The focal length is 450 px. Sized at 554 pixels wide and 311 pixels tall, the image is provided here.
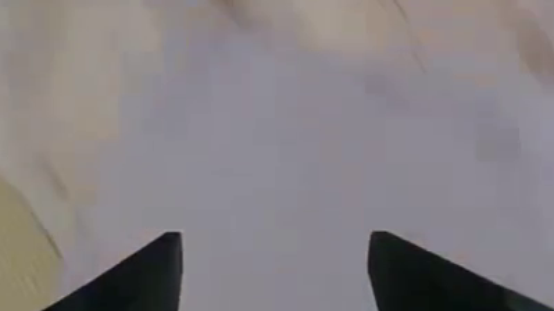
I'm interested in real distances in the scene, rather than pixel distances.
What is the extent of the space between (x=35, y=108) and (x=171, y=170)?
4.07 inches

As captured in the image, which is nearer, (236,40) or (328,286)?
(328,286)

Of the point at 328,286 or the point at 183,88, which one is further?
the point at 183,88

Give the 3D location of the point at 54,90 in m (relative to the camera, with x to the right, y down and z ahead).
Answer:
(-0.141, -0.041, 0.272)

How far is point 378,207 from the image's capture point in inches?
8.98

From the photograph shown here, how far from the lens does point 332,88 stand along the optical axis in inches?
9.58

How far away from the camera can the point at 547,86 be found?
227 millimetres

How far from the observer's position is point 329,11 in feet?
0.826

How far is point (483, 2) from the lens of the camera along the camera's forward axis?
0.240 meters

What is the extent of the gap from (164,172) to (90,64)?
0.285 ft

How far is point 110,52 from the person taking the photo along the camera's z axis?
27.0 centimetres

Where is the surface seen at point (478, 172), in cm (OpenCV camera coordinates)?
(9.5, 0.9, 22.4)

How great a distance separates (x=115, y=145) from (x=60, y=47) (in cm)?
7.9

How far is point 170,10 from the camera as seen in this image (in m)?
0.268

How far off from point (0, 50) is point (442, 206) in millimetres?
287

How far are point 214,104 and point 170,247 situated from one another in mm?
169

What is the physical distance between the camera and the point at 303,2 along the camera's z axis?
0.837 feet

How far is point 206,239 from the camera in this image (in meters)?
0.239

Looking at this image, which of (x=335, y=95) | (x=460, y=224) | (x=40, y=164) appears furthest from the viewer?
(x=40, y=164)

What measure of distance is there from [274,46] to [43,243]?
0.581ft

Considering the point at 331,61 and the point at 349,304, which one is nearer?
the point at 349,304

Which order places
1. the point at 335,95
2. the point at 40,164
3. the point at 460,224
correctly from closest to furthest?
the point at 460,224, the point at 335,95, the point at 40,164

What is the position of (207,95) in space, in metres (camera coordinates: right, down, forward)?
(-0.040, -0.034, 0.254)
